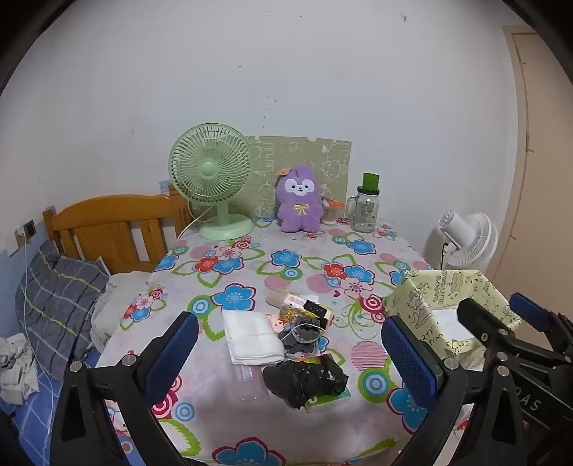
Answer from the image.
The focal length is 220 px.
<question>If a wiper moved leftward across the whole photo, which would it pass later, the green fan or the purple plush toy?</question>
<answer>the green fan</answer>
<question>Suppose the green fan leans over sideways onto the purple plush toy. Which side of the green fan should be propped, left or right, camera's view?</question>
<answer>right</answer>
